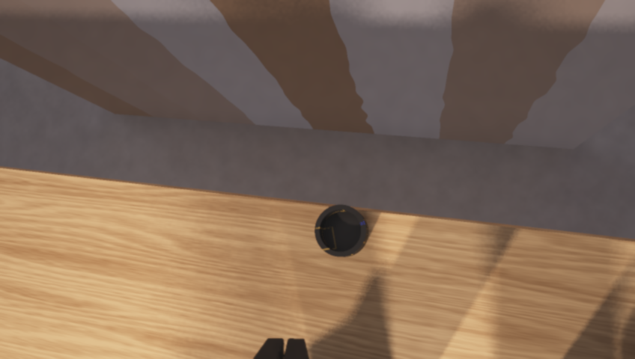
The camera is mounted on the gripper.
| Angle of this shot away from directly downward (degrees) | 16 |
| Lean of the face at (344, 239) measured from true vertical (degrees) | 90 |
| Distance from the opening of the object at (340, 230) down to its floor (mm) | 13 |
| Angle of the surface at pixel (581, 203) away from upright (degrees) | 90 |
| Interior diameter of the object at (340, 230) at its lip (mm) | 30 |
